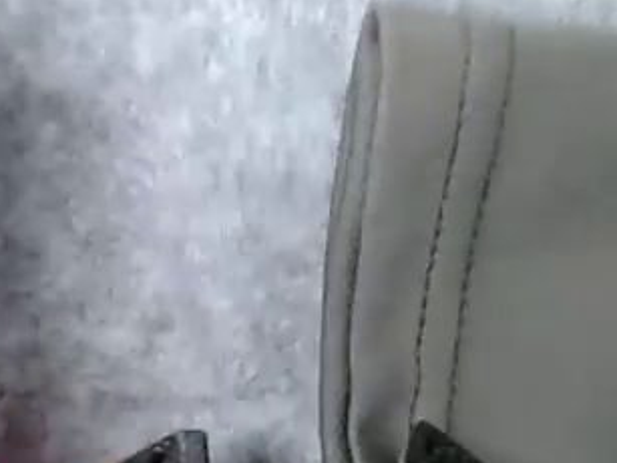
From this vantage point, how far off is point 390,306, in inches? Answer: 5
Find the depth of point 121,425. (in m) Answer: 0.14
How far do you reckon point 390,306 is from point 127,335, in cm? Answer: 4
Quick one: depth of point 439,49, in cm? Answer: 13
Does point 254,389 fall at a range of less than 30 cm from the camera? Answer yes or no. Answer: Yes.
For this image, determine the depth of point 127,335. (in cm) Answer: 13
